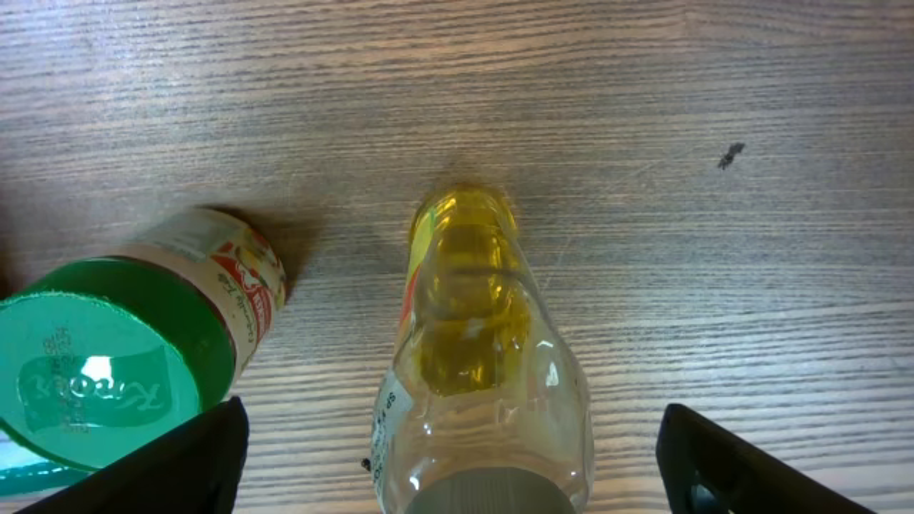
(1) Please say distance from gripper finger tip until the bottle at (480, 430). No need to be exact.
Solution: 0.02 metres.
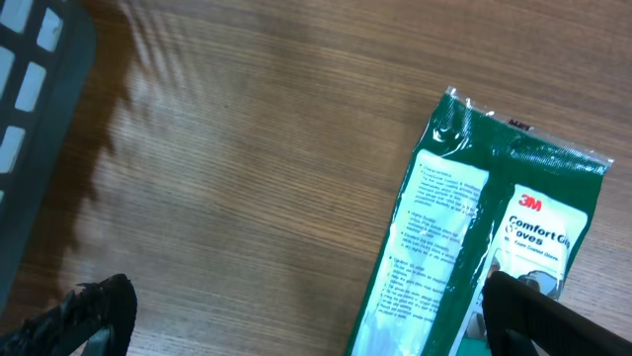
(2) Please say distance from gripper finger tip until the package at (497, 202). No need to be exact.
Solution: 0.18 metres.
